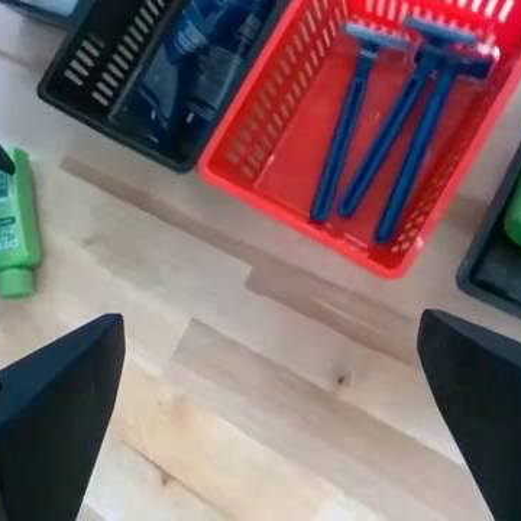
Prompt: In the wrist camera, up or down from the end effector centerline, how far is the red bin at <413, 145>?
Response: 2.4 cm up.

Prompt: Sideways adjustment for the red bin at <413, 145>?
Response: 8.3 cm to the right.

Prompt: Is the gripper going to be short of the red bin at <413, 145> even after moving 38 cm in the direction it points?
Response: No.

